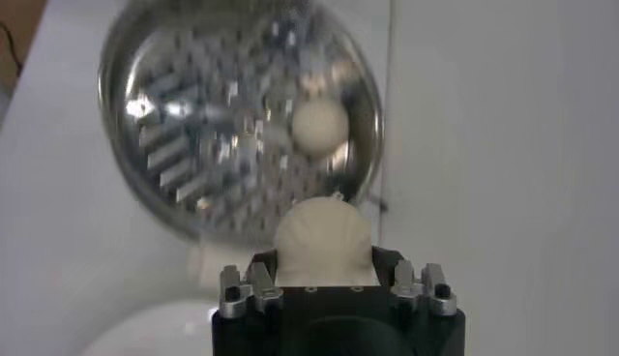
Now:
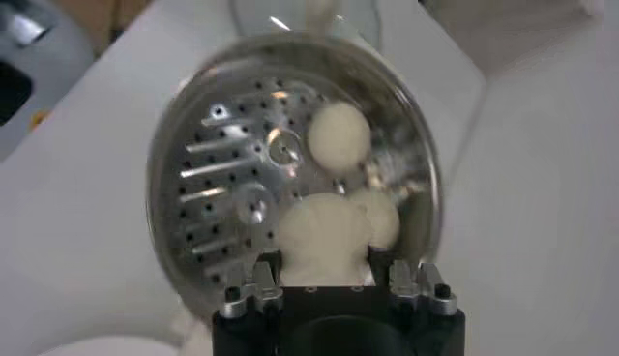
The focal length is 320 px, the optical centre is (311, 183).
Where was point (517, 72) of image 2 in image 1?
out of view
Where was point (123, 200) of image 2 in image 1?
[103, 186]
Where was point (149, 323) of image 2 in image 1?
[175, 280]
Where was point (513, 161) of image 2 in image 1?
[434, 29]
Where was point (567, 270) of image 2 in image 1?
[500, 94]
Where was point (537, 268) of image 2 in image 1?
[479, 105]
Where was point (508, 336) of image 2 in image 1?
[473, 168]
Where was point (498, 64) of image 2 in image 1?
out of view
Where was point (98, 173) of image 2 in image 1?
[69, 171]
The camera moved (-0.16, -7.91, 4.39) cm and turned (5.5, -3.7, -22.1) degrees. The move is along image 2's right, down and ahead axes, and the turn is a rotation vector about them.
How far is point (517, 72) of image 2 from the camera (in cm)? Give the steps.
In image 1: out of view, so can't triangulate
Estimated depth ≈ 68.7 cm
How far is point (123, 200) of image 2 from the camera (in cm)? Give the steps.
In image 1: (103, 186)
Lens distortion: small
Without the rotation = (103, 186) rotated by (-5.5, 3.7, 22.1) degrees = (140, 144)
Parallax in y = 144 - 200 = -56 px
Pixels from centre = 144 - 183 = -39 px
Depth = (focal length * move down - pixels from centre * move ahead) / parallax = (320 * (-7.91) - (-39) * 4.39) / (-56) = (-2531.2 - (-171.21)) / (-56) = -2359.99 / (-56) = 42.1 cm
